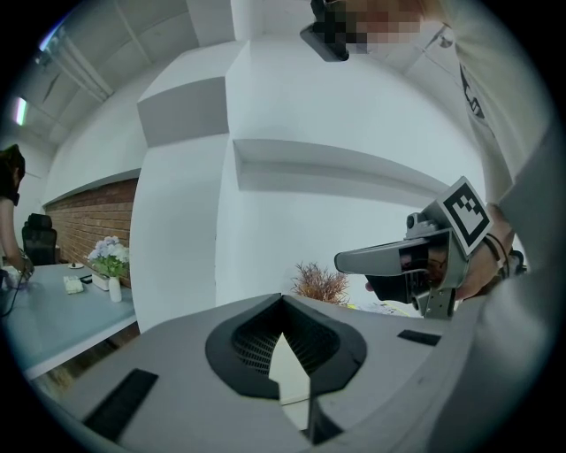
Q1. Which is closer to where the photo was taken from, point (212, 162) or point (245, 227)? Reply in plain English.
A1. Between point (212, 162) and point (245, 227), the one more in the foreground is point (212, 162).

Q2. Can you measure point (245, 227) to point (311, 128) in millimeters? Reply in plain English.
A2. Measured point to point, point (245, 227) and point (311, 128) are 485 mm apart.

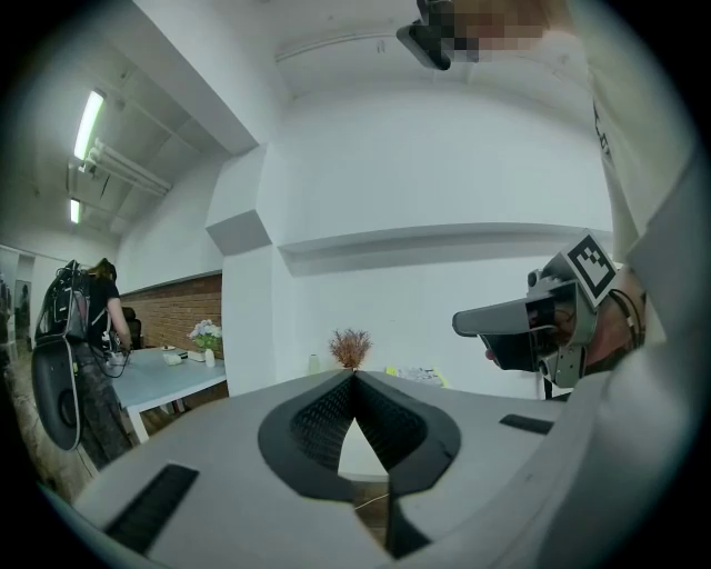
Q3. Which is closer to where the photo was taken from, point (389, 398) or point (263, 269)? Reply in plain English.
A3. Between point (389, 398) and point (263, 269), the one more in the foreground is point (389, 398).

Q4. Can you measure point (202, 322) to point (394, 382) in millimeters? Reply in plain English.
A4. Measured point to point, point (202, 322) and point (394, 382) are 1286 mm apart.

